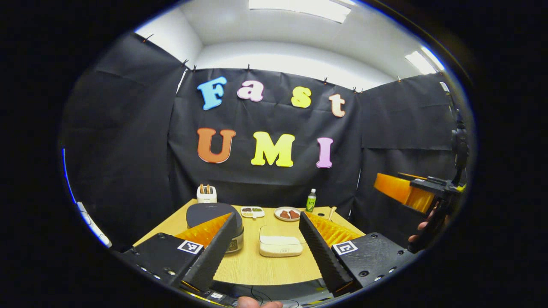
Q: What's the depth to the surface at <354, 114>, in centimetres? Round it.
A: 107 cm
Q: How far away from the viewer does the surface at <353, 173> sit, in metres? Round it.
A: 1.04 m
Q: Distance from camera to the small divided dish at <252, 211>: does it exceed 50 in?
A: no
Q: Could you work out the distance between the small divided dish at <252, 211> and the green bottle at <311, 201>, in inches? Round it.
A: 16 in
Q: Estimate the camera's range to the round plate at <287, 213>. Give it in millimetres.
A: 819 mm
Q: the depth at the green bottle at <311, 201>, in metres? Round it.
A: 0.84 m
